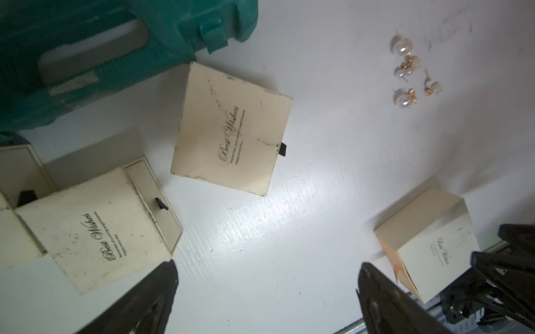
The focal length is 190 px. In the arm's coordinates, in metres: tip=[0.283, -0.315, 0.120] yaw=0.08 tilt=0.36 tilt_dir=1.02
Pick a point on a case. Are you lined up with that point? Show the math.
Case: at (231, 130)
Where the gripper would land: (245, 201)
Offset right in the image: about -0.012 m
Offset up in the image: about 0.066 m
Image right, in the arm's axes = (cos(yaw), sin(yaw)) = (cos(0.08), sin(0.08)) = (0.997, 0.080)
Image up, in the arm's axes = (-sin(yaw), cos(yaw)) = (-0.080, 0.997)
Move = offset right * image right + offset up * image up = -0.012 * (0.997, 0.080) + 0.066 * (-0.080, 0.997) = (-0.017, 0.065) m
Target = tip + move = (0.283, -0.315) + (-0.017, 0.065) = (0.266, -0.250) m
Distance to move = sqrt((-0.017)^2 + 0.065^2) = 0.067 m
Lined up (within 0.02 m)? 0.067 >= 0.02, so no
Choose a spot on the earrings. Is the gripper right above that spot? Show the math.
Earrings: at (406, 73)
Where the gripper would land: (245, 201)
Offset right in the image: about 0.158 m
Offset up in the image: about 0.116 m
Image right, in the arm's axes = (cos(yaw), sin(yaw)) = (cos(0.08), sin(0.08)) = (0.997, 0.080)
Image up, in the arm's axes = (-sin(yaw), cos(yaw)) = (-0.080, 0.997)
Move = offset right * image right + offset up * image up = 0.158 * (0.997, 0.080) + 0.116 * (-0.080, 0.997) = (0.148, 0.128) m
Target = tip + move = (0.283, -0.315) + (0.148, 0.128) = (0.431, -0.187) m
Distance to move = sqrt(0.148^2 + 0.128^2) = 0.196 m
Lined up (within 0.02 m)? 0.196 >= 0.02, so no
